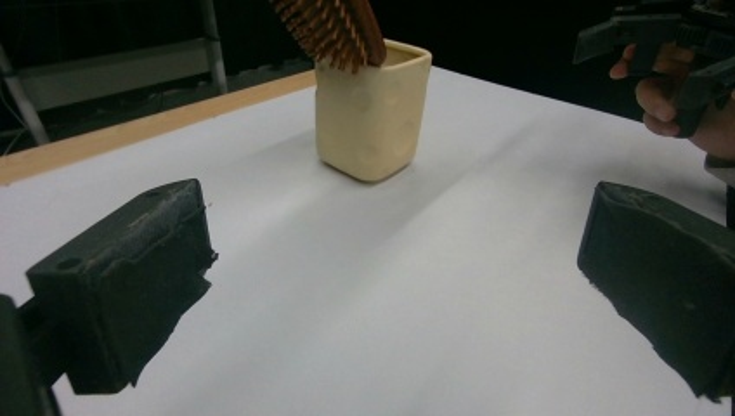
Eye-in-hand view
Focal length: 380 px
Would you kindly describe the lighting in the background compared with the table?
The background is very dark, while the table surface is much brighter.
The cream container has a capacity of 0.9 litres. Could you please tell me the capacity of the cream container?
0.9 litres
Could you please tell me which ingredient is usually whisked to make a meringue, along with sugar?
Egg whites
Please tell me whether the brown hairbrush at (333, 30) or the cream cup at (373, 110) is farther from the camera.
the cream cup
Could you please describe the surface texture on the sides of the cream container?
Its sides have faint, rounded dimple-like marks.
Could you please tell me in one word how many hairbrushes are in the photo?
One
